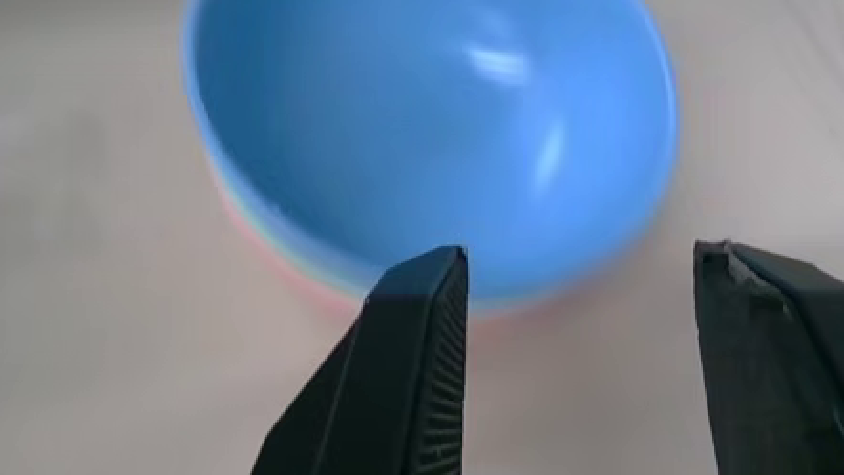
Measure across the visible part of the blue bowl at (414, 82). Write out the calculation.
Actual size ≈ 14.5 cm
Endpoints: (183, 51), (677, 118)
Size in pixels = sqrt((677 - 183)^2 + (118 - 51)^2) = 499 px
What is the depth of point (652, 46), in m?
0.248
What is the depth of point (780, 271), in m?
0.080
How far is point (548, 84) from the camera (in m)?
0.268
